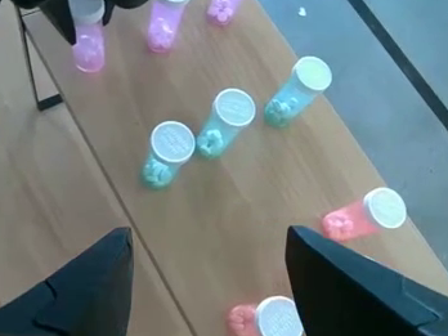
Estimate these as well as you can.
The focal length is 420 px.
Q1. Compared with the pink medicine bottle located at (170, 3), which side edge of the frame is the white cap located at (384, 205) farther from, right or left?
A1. Left.

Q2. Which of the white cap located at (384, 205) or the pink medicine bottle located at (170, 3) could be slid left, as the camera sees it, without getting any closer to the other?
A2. The pink medicine bottle.

